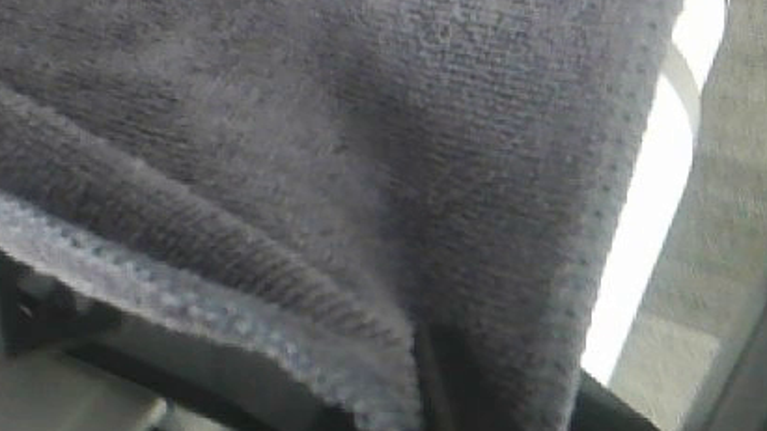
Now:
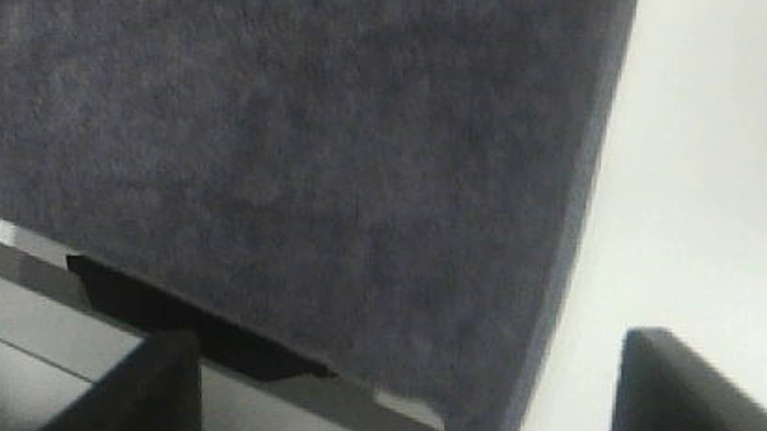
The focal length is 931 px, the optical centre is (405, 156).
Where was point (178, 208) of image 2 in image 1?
out of view
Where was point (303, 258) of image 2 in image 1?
out of view
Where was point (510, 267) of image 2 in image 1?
out of view
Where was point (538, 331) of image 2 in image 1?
out of view
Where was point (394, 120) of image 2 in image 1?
out of view
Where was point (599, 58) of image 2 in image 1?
out of view
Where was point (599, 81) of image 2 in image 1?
out of view
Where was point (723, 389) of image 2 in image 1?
on the gripper
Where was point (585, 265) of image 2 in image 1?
out of view
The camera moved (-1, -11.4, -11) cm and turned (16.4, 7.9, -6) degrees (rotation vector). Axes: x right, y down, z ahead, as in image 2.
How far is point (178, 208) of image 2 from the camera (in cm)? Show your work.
Match in image 1: out of view, so can't triangulate
Depth by eye ≈ 33.1 cm
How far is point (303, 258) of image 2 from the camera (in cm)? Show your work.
Match in image 1: out of view, so can't triangulate
Depth by eye ≈ 32.2 cm
